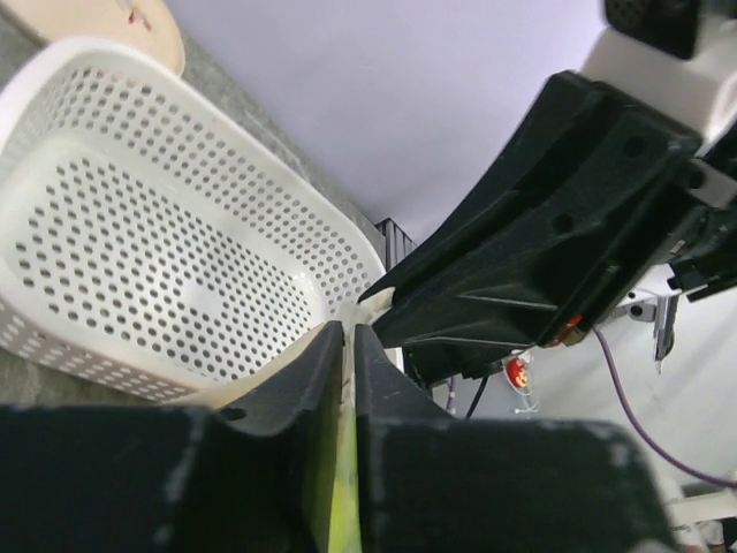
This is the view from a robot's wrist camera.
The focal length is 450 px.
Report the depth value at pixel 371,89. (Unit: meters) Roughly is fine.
I'd estimate 0.65 m.
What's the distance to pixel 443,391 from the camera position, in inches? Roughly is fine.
I'd say 27 in.
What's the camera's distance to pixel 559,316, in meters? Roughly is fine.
Pixel 559,316 sits about 0.19 m away.
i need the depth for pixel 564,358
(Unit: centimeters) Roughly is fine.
Roughly 133 cm from the viewpoint.
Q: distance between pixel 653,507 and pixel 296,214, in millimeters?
About 449 mm.
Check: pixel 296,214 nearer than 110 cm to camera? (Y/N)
Y.
